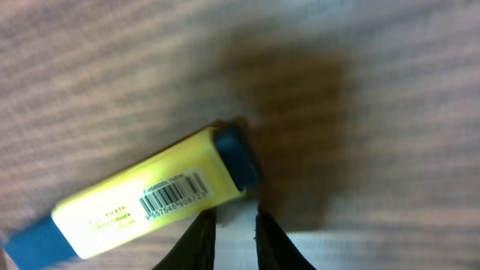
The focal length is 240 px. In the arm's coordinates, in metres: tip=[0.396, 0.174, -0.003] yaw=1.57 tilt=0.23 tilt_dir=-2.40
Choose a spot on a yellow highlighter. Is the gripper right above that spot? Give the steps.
Yellow highlighter: pixel (199, 175)
Spot straight below the gripper: (239, 216)
Gap right in the image ≈ -0.013 m
Gap up in the image ≈ 0.022 m
Image right, in the arm's axes = (cos(yaw), sin(yaw)) = (cos(1.57), sin(1.57)) = (0.001, 1.000)
Image up, in the arm's axes = (-sin(yaw), cos(yaw)) = (-1.000, 0.001)
Move = gap right · image right + gap up · image up = -0.013 · (0.001, 1.000) + 0.022 · (-1.000, 0.001) = (-0.022, -0.013) m
Goal = tip + move = (0.396, 0.174) + (-0.022, -0.013) = (0.374, 0.161) m
Distance to move = √((-0.022)² + (-0.013)²) = 0.026 m
Lined up (within 0.02 m)? 0.026 ≥ 0.02, so no
